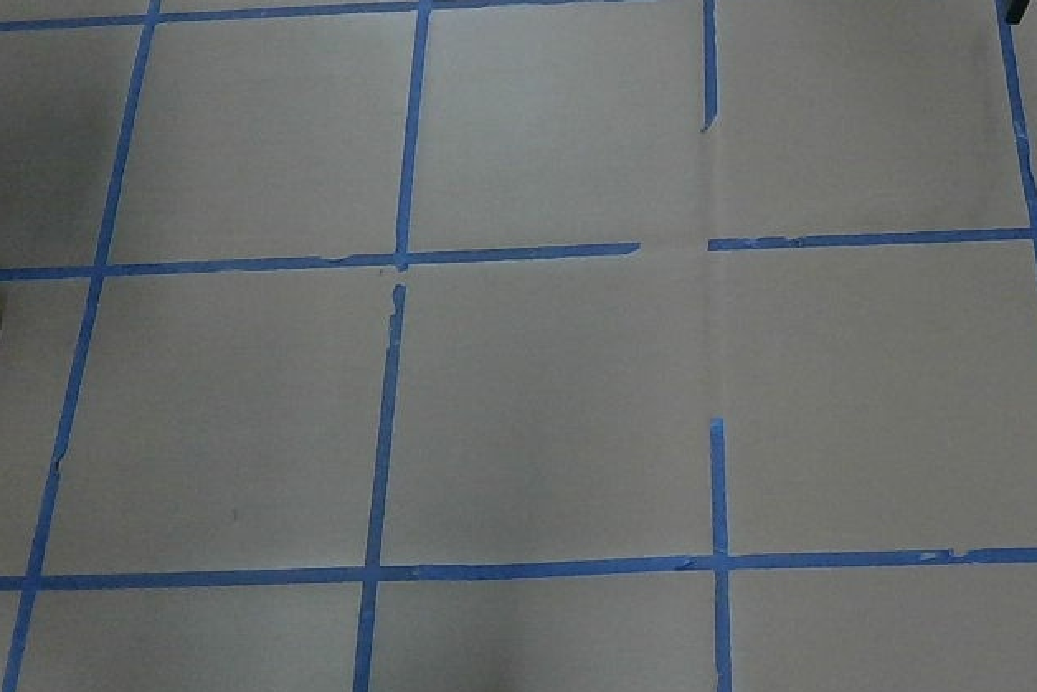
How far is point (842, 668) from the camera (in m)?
0.750
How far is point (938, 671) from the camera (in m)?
0.748
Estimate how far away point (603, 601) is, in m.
0.777
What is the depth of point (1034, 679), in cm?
74.4
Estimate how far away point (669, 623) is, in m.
0.772
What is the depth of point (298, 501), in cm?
82.1
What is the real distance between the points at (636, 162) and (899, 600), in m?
0.384
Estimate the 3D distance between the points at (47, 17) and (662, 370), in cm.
64.3
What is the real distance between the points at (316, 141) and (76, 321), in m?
0.226
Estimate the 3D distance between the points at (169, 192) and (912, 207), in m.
0.593
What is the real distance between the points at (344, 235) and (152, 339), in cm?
16.1
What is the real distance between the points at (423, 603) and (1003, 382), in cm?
43.3
